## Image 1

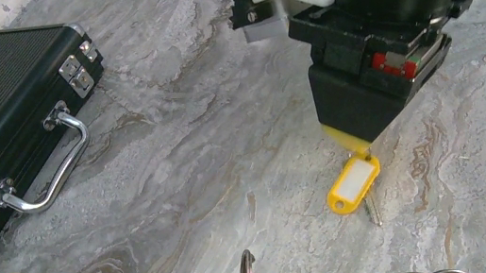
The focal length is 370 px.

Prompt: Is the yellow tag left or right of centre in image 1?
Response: right

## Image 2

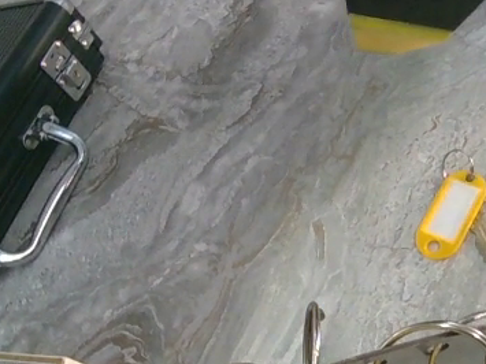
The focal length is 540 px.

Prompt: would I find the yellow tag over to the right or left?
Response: right

